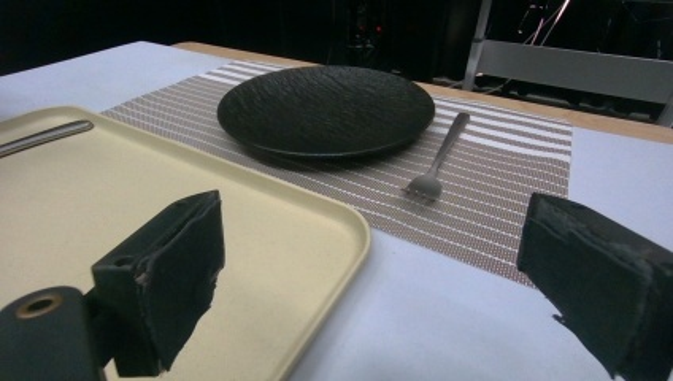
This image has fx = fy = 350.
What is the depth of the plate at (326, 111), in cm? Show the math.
Real size ≈ 20.0 cm
Edges: (218, 112), (434, 112)
Size in pixels = 434 − 218 = 216 px
Depth = focal length × real size / size in pixels = 350 × 20.0 / 216 = 32.4 cm
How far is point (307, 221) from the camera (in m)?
0.230
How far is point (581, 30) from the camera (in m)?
1.528
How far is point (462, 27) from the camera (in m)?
1.705
